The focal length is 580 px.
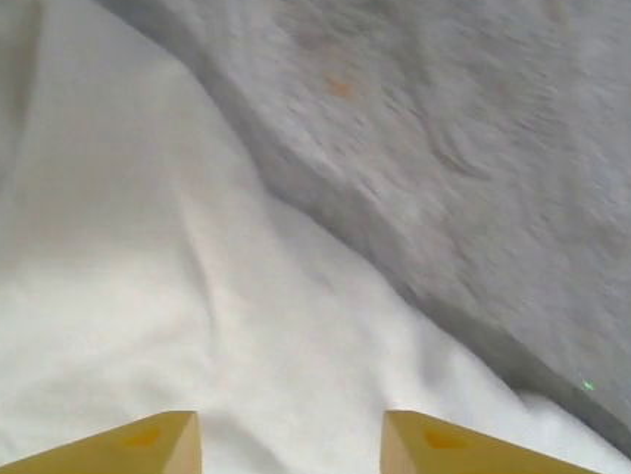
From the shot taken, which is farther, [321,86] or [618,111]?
[618,111]

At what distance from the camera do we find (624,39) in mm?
163

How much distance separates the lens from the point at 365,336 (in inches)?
6.34

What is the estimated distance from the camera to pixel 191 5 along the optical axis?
0.389 ft

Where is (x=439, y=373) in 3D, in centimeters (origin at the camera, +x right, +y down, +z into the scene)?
(3.8, 4.2, 18.3)

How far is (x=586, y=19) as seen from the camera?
156 mm

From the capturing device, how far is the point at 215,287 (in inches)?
5.38

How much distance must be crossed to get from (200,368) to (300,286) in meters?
0.032

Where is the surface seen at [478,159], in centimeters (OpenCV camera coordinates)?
(4.5, -2.1, 16.1)

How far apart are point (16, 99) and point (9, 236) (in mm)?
28

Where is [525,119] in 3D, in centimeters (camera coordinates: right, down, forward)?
(5.8, -3.2, 16.2)

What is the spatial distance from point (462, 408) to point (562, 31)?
4.58 inches

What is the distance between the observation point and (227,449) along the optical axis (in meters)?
0.158

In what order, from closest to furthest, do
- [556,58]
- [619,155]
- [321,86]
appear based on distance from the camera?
[321,86], [556,58], [619,155]

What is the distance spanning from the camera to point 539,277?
0.188m

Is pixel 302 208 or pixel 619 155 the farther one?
pixel 619 155

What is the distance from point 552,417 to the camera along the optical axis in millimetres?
213

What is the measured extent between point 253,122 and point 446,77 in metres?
0.051

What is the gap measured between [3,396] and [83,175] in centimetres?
5.7

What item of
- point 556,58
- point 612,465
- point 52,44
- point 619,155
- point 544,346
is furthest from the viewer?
point 612,465

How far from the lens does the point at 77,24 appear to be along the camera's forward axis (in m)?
0.111

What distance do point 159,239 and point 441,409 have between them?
0.355ft

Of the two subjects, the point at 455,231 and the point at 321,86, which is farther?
the point at 455,231
